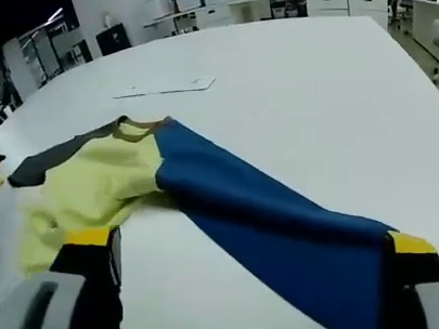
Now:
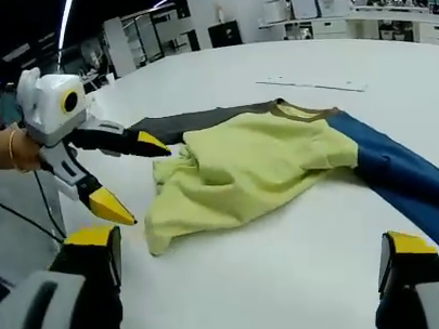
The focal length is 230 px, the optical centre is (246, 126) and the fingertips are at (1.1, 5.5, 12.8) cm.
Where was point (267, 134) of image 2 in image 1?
[100, 162]
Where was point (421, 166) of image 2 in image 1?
[236, 177]
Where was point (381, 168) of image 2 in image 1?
[183, 190]
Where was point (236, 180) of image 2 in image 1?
[58, 221]
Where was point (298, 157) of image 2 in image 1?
[113, 187]
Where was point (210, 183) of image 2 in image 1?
[52, 225]
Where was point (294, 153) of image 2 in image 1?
[112, 182]
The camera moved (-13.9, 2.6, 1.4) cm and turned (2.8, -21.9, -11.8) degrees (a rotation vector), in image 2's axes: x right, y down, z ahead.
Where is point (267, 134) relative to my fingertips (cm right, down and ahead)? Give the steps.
Same point in image 1: (100, 162)
Lens distortion: too large to triangulate
Estimated depth ≈ 33.6 cm
Right of the camera = (x − centre x) × depth ÷ focal length = (267 − 246) × 33.6 ÷ 230 = 3.1 cm
Down from the camera = (y − centre y) × depth ÷ focal length = (134 − 126) × 33.6 ÷ 230 = 1.2 cm
Offset = (right, down, depth) − fingertips = (3.1, 1.2, 33.6) − (1.1, 5.5, 12.8) = (2.0, -4.3, 20.8) cm
Between the fingers? no
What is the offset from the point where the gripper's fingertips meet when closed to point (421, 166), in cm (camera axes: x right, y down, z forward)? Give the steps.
Same point in image 1: (236, 177)
Lens distortion: too large to triangulate
Estimated depth ≈ 20.9 cm
Right of the camera ≈ 20.5 cm
Down from the camera ≈ 4.6 cm
Offset = (right, down, depth) − fingertips = (20.5, 4.6, 20.9) − (1.1, 5.5, 12.8) = (19.4, -0.9, 8.1) cm
Between the fingers? no
